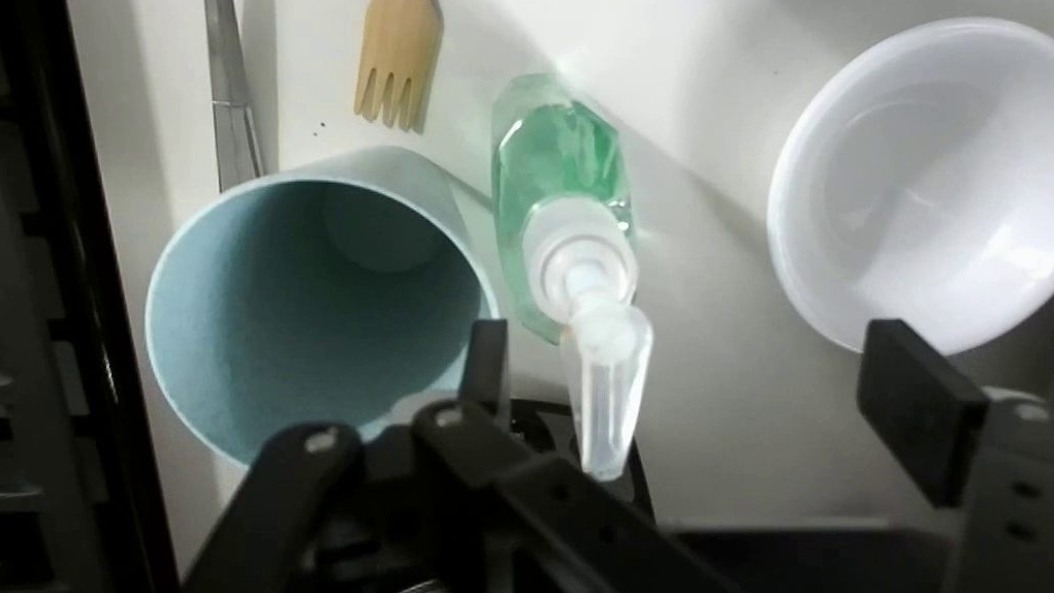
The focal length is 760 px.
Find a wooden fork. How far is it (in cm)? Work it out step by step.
Position in the image: (402, 24)
Endpoints: (369, 2), (437, 10)
Apparent span = √((437 - 369)² + (10 - 2)²) = 68 px
Real span ≈ 2.5 cm
Depth = focal length · real span / apparent span = 760 · 2.5 / 68 = 27.9 cm
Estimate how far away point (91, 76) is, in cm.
28.9
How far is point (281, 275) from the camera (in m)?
0.269
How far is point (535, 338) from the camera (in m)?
0.342
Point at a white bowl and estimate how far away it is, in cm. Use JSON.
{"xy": [943, 179], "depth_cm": 32.6}
